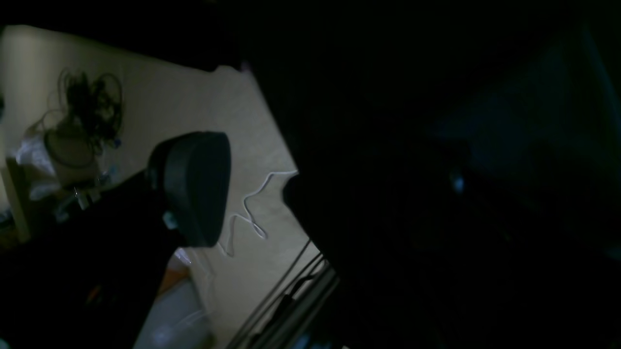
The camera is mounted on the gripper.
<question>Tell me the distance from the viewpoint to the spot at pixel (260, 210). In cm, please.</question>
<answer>127.1</answer>
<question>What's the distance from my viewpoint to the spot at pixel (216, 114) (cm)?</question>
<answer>125.2</answer>
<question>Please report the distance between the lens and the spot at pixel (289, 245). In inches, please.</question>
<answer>48.8</answer>
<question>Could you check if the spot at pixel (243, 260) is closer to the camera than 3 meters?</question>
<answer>Yes</answer>
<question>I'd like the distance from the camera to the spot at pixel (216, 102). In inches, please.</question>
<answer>48.6</answer>
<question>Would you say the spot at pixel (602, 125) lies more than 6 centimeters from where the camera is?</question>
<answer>Yes</answer>
